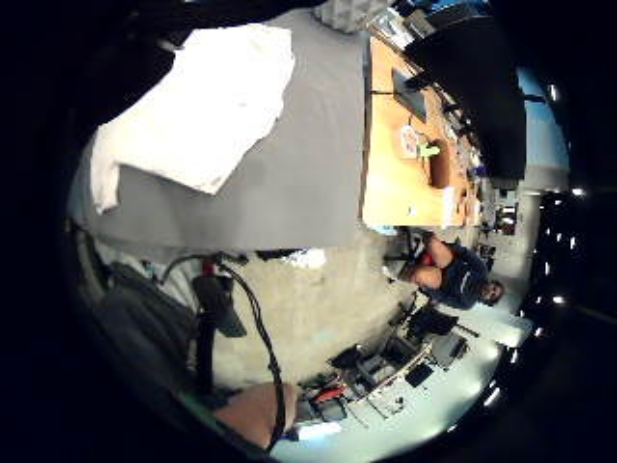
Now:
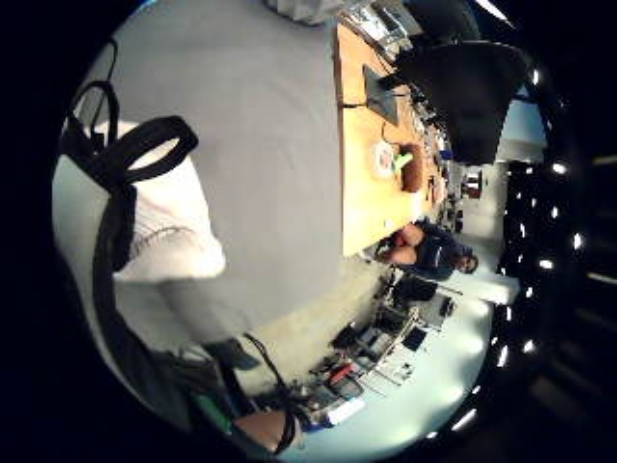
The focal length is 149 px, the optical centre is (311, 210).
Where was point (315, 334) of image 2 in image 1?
[317, 346]
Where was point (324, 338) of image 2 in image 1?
[325, 353]
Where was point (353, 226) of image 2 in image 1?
[375, 194]
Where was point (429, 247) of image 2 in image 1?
[456, 272]
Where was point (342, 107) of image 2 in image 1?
[371, 92]
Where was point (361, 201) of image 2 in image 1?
[385, 173]
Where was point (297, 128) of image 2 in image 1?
[331, 89]
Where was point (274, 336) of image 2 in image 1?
[276, 333]
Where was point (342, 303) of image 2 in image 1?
[354, 320]
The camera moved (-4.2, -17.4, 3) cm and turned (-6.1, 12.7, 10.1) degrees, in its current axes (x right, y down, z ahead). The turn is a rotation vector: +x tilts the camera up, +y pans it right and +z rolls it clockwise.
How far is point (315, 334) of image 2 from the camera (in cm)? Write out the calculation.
Same point in image 1: (317, 346)
Lens distortion: too large to triangulate
Estimated depth ≈ 204.0 cm
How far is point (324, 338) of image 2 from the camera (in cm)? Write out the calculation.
Same point in image 1: (325, 353)
Lens distortion: too large to triangulate
Estimated depth ≈ 222.5 cm
